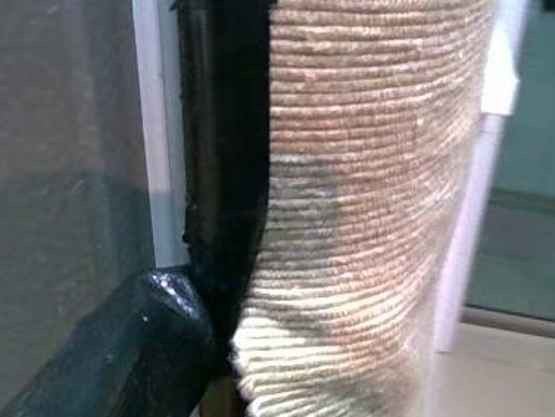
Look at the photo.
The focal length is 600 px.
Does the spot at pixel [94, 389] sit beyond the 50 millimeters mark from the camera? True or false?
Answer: true
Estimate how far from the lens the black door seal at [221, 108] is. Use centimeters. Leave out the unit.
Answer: 7.4
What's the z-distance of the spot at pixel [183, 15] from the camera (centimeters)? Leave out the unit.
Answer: 7.1
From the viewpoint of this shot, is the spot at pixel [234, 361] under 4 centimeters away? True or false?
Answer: false
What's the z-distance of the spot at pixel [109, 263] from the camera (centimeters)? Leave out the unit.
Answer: 10.5
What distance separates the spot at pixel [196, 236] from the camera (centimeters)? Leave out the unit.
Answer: 8.5
